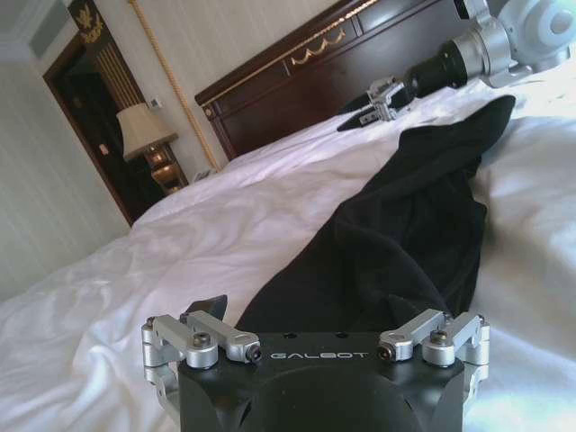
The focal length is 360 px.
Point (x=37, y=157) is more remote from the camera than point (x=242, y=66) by 3 feet.
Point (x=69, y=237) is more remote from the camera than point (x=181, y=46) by 3 feet.
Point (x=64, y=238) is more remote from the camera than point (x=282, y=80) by 4 feet.
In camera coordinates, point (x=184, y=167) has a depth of 10 feet.
